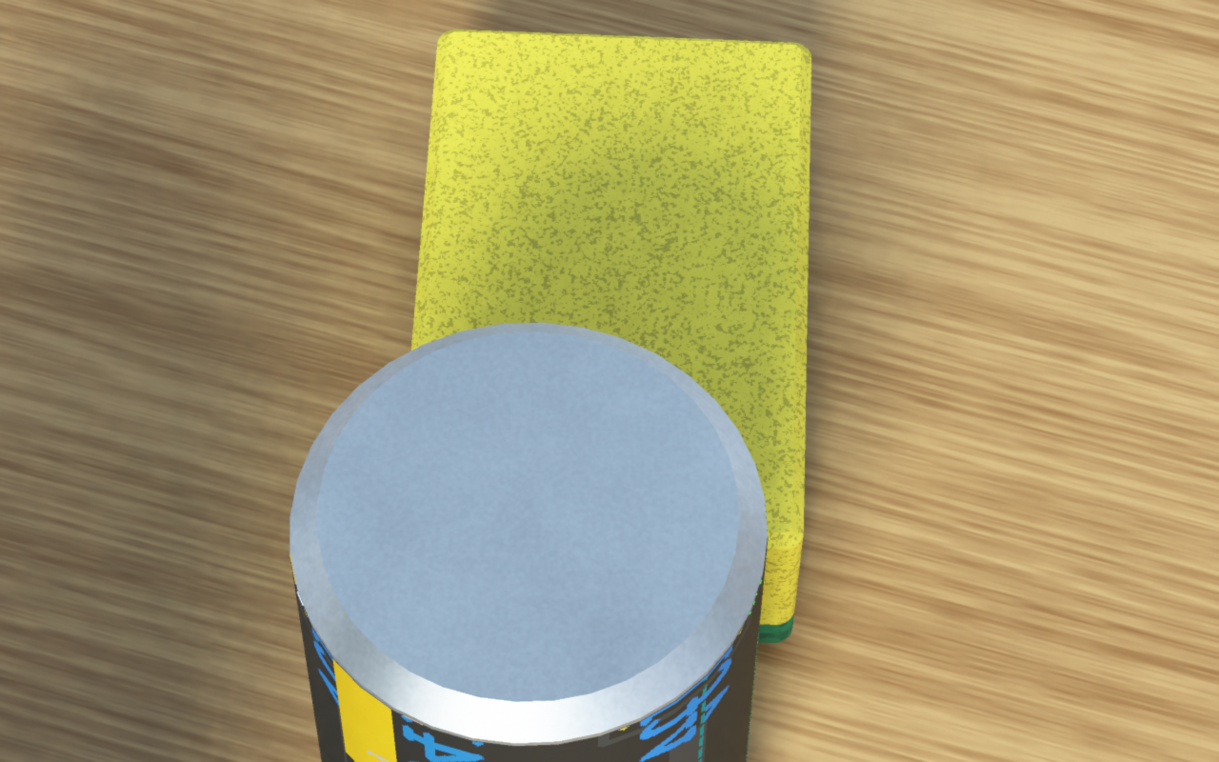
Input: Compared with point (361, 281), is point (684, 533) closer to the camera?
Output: yes
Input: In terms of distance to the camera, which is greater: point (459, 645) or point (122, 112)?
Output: point (122, 112)
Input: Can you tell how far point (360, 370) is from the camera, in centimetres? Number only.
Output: 63.0
